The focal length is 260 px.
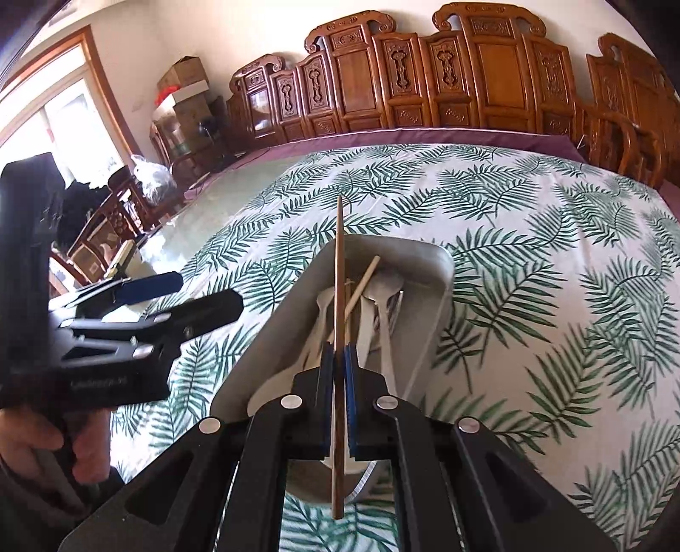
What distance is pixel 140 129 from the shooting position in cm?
133.6

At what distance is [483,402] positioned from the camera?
0.521ft

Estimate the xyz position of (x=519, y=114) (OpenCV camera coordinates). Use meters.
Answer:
(0.761, -0.723, 0.717)

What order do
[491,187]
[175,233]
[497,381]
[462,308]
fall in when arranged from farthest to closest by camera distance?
[175,233] → [491,187] → [462,308] → [497,381]

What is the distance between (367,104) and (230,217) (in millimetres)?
1001

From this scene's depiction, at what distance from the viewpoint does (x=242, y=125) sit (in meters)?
1.52

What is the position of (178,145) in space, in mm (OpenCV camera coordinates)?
(-1165, -1029, 1439)

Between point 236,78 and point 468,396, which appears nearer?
point 468,396

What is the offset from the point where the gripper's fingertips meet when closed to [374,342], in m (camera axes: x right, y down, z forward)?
(0.029, 0.010, 0.083)

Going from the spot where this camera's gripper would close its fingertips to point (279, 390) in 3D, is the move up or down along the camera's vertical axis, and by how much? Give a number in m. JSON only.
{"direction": "down", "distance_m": 0.049}

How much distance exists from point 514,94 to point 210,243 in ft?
4.06

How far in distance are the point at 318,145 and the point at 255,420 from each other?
51.55 inches

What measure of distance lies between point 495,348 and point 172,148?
6.883ft

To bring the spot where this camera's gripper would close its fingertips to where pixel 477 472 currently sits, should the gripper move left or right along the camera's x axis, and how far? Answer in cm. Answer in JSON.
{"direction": "right", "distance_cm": 3.5}

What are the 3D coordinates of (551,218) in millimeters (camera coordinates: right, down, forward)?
(285, -92, 257)

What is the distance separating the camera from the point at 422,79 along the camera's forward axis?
857mm

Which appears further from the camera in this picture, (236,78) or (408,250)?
(236,78)

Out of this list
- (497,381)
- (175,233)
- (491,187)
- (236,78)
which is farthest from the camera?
(236,78)

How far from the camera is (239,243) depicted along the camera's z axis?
421 mm

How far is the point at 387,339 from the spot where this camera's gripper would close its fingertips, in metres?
0.09

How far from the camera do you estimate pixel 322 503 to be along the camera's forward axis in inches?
4.08

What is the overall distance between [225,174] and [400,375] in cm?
95.5

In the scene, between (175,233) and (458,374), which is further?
(175,233)

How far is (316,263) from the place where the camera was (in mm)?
240

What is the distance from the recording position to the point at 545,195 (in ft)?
0.96

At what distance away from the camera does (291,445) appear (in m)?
0.07

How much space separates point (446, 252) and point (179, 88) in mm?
2156
